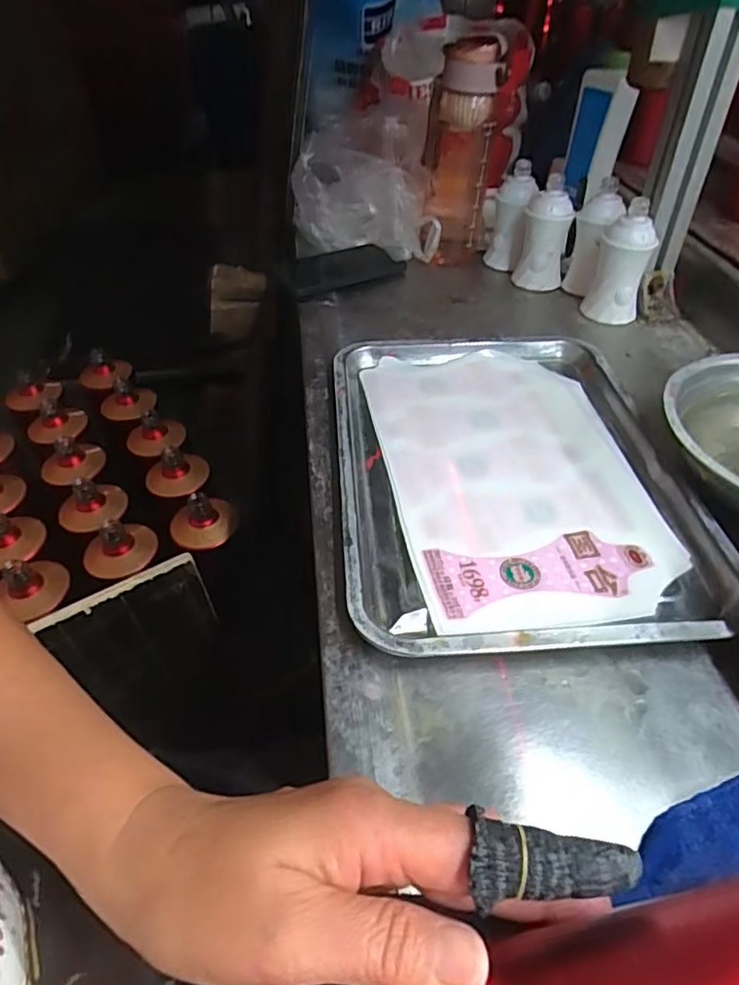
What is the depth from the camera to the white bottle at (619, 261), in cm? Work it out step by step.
Edges: (643, 197), (603, 325)
Actual size across the view: about 14.1 cm
Size in pixels = sqrt((643 - 603)^2 + (325 - 197)^2) = 134 px
Focal length: about 590 px
Depth = focal length * actual size / size in pixels = 590 * 14.1 / 134 = 62.1 cm
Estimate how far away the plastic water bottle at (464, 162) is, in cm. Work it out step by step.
Edges: (475, 34), (439, 264)
Actual size across the view: about 27.4 cm
Size in pixels = sqrt((475 - 439)^2 + (264 - 34)^2) = 233 px
Depth = focal length * actual size / size in pixels = 590 * 27.4 / 233 = 69.4 cm
